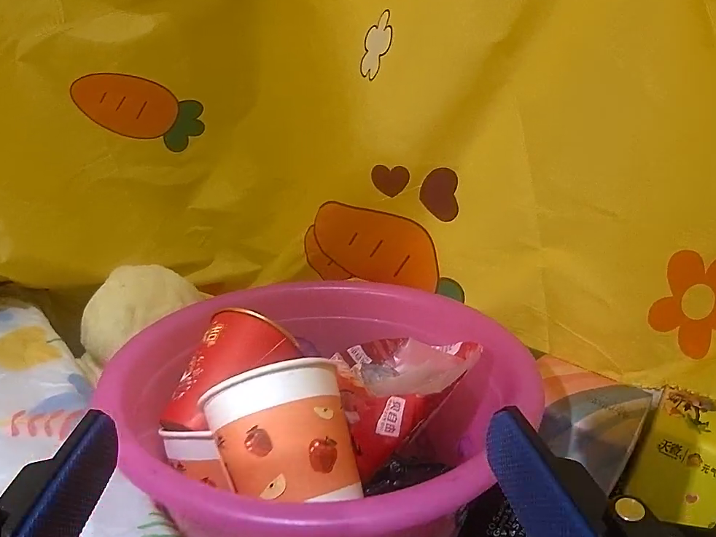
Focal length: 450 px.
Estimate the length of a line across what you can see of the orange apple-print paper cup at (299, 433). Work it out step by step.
Real size: about 5.9 cm
Opposite edges: (219, 451), (346, 423)
Size in pixels = sqrt((346 - 219)^2 + (451 - 423)^2) = 130 px
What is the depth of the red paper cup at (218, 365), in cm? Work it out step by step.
Real size: about 8.5 cm
Opposite edges: (164, 408), (273, 322)
Size in pixels = sqrt((273 - 164)^2 + (408 - 322)^2) = 139 px
Depth = focal length * real size / size in pixels = 450 * 8.5 / 139 = 27.5 cm
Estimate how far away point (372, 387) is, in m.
0.238
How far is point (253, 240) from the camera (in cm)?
60.4
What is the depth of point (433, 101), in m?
0.353
